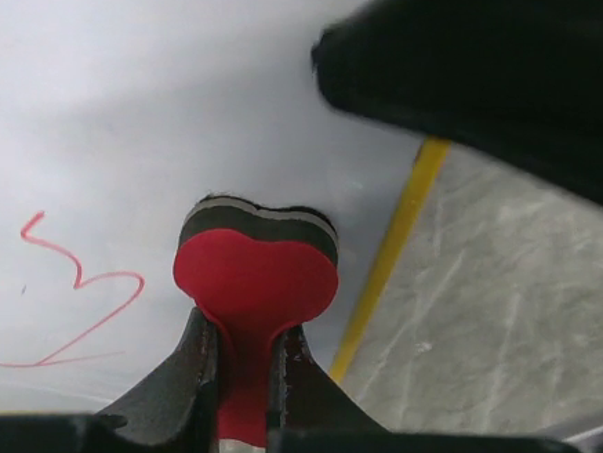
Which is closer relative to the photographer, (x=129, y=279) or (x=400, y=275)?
(x=129, y=279)

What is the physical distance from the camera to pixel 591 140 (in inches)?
3.32

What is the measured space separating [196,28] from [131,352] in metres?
0.107

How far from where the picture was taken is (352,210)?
5.23 inches

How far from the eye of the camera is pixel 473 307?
281 millimetres

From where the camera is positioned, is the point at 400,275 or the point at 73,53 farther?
the point at 400,275

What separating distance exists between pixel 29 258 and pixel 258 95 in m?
0.077

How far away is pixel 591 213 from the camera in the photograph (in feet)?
0.926

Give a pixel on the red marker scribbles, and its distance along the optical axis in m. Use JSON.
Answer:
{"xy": [77, 285], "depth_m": 0.150}

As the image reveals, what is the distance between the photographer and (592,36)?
0.246ft

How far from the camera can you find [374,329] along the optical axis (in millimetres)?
274

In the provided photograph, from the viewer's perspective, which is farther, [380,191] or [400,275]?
[400,275]

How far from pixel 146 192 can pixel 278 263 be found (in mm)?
36

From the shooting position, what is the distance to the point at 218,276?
0.397 feet

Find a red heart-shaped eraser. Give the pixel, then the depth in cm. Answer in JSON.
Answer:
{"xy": [257, 276], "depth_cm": 12.0}

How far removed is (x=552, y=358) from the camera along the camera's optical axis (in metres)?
0.297

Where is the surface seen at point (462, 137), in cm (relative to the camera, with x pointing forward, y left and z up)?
(9.6, -2.8, 1.5)

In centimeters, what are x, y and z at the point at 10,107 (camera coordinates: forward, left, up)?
(10.8, 5.9, 2.4)

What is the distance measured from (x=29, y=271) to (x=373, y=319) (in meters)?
0.173
